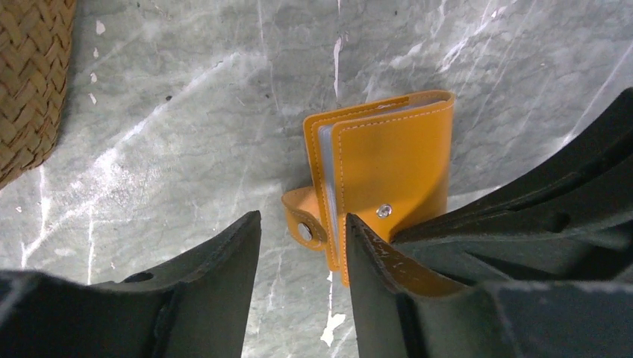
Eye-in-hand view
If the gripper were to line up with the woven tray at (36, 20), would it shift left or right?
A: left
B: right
A
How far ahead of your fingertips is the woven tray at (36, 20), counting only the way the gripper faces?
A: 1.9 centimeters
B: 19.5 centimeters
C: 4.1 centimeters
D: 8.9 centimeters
A
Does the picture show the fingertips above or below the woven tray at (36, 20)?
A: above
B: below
B
